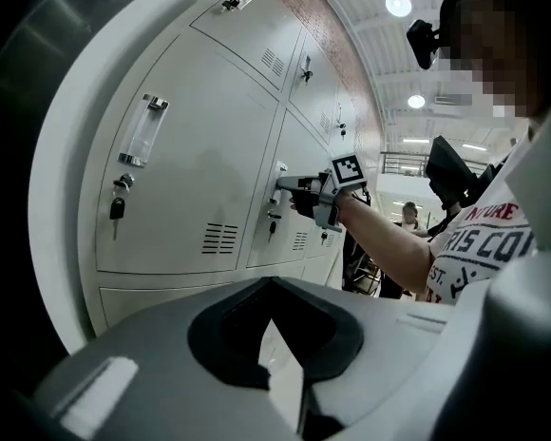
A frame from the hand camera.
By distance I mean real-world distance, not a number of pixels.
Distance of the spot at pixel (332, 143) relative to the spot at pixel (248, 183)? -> About 449 mm.
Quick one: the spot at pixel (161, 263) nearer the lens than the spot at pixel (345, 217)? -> Yep.
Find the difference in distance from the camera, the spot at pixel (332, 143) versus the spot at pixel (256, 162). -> About 238 mm.
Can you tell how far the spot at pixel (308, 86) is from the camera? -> About 358 mm.
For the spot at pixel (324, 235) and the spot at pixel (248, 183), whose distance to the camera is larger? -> The spot at pixel (324, 235).
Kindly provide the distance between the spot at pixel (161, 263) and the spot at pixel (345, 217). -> About 358 mm.
